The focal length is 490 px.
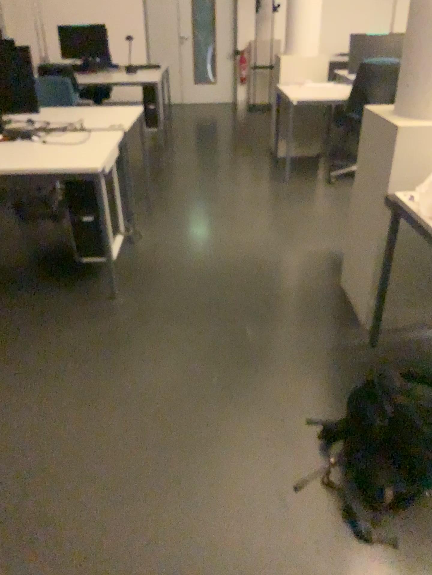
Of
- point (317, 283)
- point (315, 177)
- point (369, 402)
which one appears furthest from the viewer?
point (315, 177)

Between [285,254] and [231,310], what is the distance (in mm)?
748

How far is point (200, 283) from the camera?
283cm

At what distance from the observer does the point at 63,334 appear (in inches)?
94.1

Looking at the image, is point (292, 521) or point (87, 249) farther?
point (87, 249)

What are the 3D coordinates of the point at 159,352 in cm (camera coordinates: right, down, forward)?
(-26, 33, 225)

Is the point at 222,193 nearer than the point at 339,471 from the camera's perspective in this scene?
No

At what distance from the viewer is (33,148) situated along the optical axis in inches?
107

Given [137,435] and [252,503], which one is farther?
[137,435]

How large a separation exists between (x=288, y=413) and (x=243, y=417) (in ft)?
0.58

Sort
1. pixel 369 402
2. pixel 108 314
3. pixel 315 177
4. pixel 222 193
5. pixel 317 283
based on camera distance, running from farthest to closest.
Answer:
pixel 315 177
pixel 222 193
pixel 317 283
pixel 108 314
pixel 369 402

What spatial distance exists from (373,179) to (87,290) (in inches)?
64.2

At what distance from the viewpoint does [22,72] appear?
9.06 feet

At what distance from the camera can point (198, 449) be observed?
1.73 m

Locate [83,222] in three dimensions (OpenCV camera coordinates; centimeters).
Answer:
(-72, -32, 265)

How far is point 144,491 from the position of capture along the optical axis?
1.59m

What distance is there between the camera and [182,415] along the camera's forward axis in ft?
6.17

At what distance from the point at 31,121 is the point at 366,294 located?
2347 millimetres

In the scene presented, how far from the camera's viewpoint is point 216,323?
246 cm

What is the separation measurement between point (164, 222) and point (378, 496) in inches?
101

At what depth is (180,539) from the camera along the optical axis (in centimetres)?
144

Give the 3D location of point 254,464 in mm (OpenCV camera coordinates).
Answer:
(135, 632, 1672)

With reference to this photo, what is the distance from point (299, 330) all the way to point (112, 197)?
1.37m
